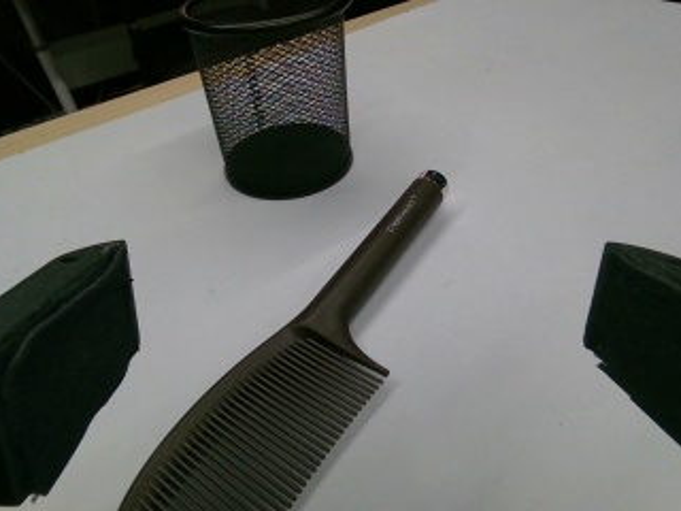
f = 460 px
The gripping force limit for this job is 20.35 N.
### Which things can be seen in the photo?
A comb, a black mesh cup, a white tabletop and two dark gripper jaws.

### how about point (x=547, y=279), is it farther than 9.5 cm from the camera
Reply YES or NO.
YES

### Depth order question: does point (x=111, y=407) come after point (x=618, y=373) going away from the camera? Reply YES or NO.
YES

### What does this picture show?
A dark comb with a long handle lies on a white table in front of a black mesh cup, with the gripper's dark jaws at either side.

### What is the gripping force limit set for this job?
The gripping force limit is 20.35 N.

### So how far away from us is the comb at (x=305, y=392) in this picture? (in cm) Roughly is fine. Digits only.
17

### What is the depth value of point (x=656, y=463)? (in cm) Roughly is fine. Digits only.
15

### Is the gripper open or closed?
It is open.

